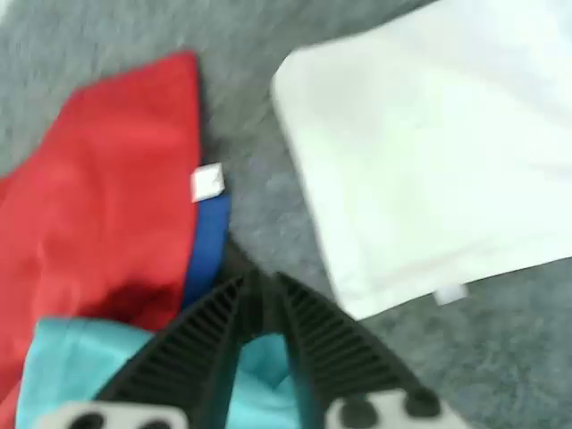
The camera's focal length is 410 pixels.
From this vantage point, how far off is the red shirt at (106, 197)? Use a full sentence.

From the viewpoint of this photo, the red shirt at (106, 197) is 21.7 centimeters away.

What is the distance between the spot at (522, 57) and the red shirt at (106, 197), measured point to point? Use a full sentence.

The real-world distance between the spot at (522, 57) and the red shirt at (106, 197) is approximately 21.5 centimeters.

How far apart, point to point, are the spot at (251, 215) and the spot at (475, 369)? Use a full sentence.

The direct distance between the spot at (251, 215) and the spot at (475, 369) works out to 14.5 centimeters.

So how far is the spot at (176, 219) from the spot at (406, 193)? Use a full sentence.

The segment joining the spot at (176, 219) and the spot at (406, 193) has a length of 12.0 centimeters.

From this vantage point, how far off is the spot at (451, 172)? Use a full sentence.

The distance between the lens and the spot at (451, 172) is 20.3 centimeters.

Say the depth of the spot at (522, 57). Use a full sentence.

The image puts the spot at (522, 57) at a depth of 18.8 centimeters.

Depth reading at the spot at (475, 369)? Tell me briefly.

The depth of the spot at (475, 369) is 21.7 centimeters.

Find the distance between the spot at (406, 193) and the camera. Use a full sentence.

Looking through the camera, the spot at (406, 193) is about 20.7 centimeters away.

